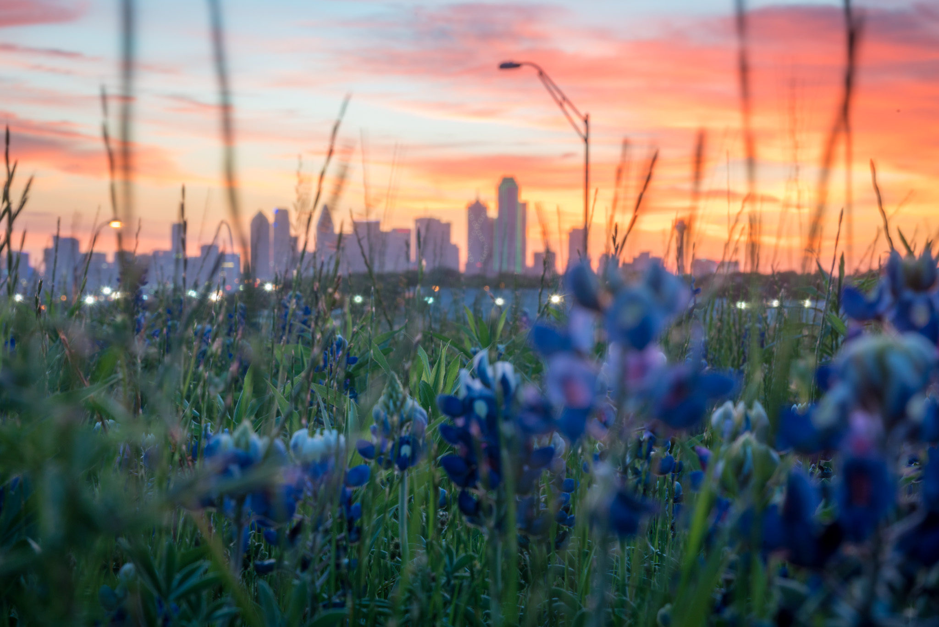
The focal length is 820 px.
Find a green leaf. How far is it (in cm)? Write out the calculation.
Pixel: (244, 396)
Endpoints: (237, 424), (252, 365)
Size in pixels = sqrt((252 - 237)**2 + (424 - 365)**2) = 61 px
Actual size ~ 6.0 cm
Distance from the camera = focal length * actual size / size in pixels = 820 * 6.0 / 61 = 80.7 cm
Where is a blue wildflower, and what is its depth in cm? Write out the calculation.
Pixel: (395, 429)
Endpoints: (392, 467), (396, 375)
Size in pixels = sqrt((396 - 392)**2 + (467 - 375)**2) = 92 px
Actual size ~ 6.5 cm
Distance from the camera = focal length * actual size / size in pixels = 820 * 6.5 / 92 = 57.9 cm
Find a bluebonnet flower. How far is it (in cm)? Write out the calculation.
Pixel: (486, 435)
Endpoints: (483, 523), (484, 353)
Size in pixels = sqrt((484 - 483)**2 + (523 - 353)**2) = 170 px
Actual size ~ 10.5 cm
Distance from the camera = focal length * actual size / size in pixels = 820 * 10.5 / 170 = 50.6 cm
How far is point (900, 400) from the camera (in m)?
0.344
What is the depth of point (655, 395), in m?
0.381
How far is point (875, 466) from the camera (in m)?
0.352
